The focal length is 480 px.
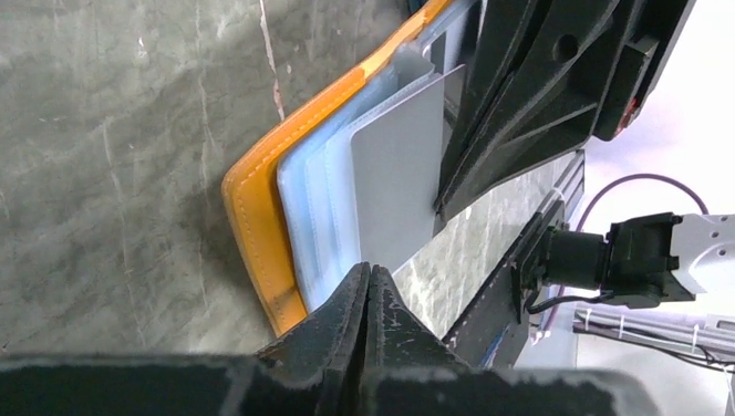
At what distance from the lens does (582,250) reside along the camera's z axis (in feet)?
1.615

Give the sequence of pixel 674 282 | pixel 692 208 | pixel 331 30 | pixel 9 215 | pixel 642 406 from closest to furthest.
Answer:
1. pixel 642 406
2. pixel 9 215
3. pixel 331 30
4. pixel 674 282
5. pixel 692 208

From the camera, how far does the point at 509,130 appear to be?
18.5 centimetres

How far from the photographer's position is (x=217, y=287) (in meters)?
0.162

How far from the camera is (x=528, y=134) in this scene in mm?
192

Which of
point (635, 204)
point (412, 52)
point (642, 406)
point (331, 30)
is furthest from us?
point (635, 204)

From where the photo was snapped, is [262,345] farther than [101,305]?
Yes

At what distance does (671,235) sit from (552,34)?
36.2cm

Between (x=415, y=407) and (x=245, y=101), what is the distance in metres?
0.151

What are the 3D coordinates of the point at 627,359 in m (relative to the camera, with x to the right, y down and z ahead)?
(0.556, 0.323, 0.982)

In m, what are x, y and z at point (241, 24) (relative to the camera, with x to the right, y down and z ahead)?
(-0.042, -0.061, 0.162)

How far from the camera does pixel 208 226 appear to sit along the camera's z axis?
15.8 cm

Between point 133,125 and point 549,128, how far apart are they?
164mm

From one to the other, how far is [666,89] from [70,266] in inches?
29.62

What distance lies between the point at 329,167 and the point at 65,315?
0.078 m

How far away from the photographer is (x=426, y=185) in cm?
18.8

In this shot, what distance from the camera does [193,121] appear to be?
0.491ft

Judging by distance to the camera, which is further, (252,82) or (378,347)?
(252,82)

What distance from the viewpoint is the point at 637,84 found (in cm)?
18.5

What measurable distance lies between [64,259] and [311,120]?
0.238 ft

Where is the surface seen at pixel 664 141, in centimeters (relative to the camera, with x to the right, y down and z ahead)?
(43.9, -9.9, 68.1)

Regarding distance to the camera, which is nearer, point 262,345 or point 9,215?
point 9,215

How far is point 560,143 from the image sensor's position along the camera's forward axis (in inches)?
8.26
